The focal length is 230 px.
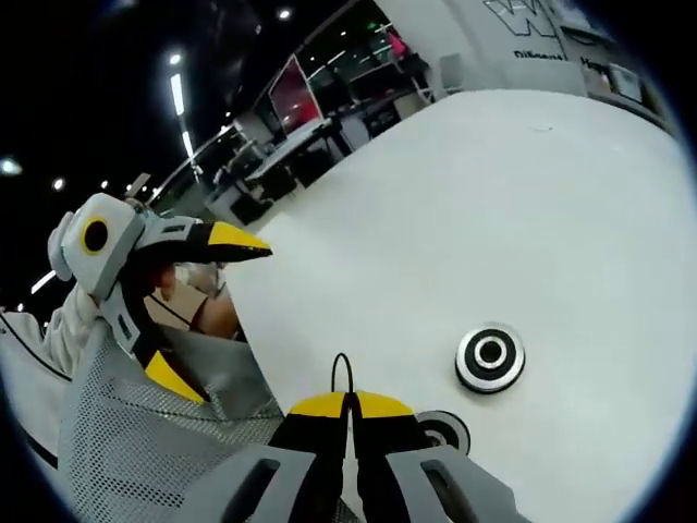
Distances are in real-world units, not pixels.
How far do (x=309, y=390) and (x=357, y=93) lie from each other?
9.630 feet

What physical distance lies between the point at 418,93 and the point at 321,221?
2350 millimetres

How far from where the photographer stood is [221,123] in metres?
2.98

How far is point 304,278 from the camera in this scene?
278 millimetres

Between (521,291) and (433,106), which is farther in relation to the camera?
(433,106)

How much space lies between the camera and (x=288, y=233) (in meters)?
0.40

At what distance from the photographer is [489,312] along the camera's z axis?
14.1 cm

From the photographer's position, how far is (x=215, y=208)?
3.12 metres

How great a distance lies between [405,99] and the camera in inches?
67.97

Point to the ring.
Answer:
(343, 376)

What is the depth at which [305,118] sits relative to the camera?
1.851ft

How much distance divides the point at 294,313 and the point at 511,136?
452 millimetres

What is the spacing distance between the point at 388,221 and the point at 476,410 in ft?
0.73

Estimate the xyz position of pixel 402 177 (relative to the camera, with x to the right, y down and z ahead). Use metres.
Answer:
(0.082, -0.160, 0.337)

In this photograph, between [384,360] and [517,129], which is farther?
[517,129]

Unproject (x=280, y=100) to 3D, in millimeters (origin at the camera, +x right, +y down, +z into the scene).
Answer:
(-247, -616, 602)

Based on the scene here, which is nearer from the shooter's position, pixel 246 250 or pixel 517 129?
pixel 246 250

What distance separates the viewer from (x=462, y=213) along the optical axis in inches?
8.62
